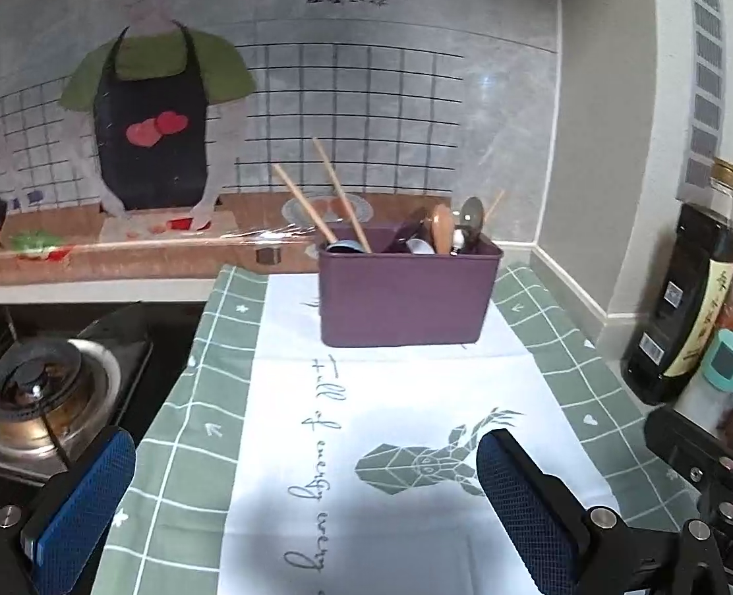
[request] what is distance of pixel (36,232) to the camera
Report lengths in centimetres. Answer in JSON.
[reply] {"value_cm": 46.3}
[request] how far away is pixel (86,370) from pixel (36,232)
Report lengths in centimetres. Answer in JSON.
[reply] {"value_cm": 33.6}
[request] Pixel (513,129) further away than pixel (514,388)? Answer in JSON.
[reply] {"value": true}
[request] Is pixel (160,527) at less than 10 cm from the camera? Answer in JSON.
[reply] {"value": false}
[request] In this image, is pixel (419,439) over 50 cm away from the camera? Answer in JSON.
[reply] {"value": false}
